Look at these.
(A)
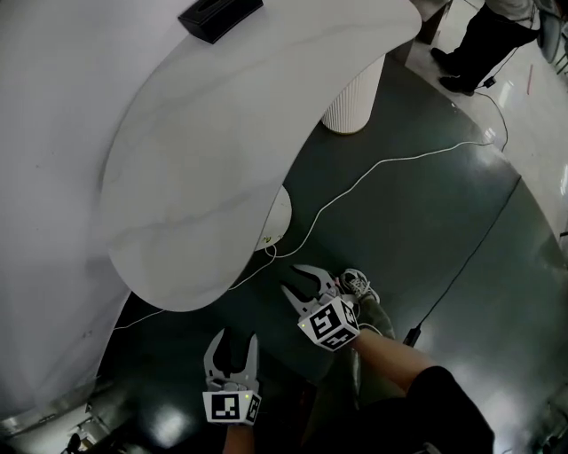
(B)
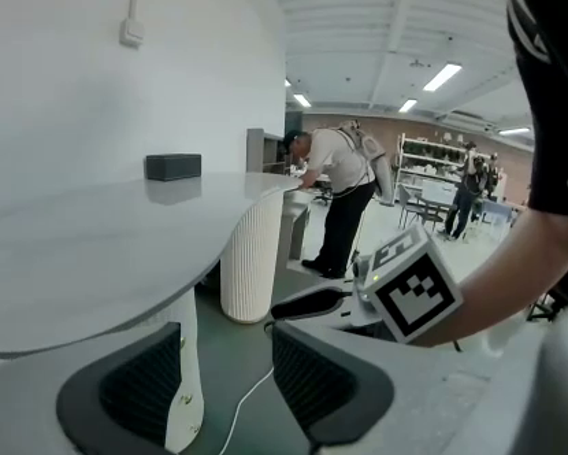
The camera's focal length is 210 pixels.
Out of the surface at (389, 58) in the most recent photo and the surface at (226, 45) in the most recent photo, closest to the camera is the surface at (226, 45) in the most recent photo.
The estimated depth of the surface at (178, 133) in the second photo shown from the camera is 918 mm.
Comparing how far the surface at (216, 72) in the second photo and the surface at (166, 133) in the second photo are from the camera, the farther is the surface at (216, 72) in the second photo.
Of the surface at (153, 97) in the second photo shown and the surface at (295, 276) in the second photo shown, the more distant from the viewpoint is the surface at (295, 276) in the second photo shown.
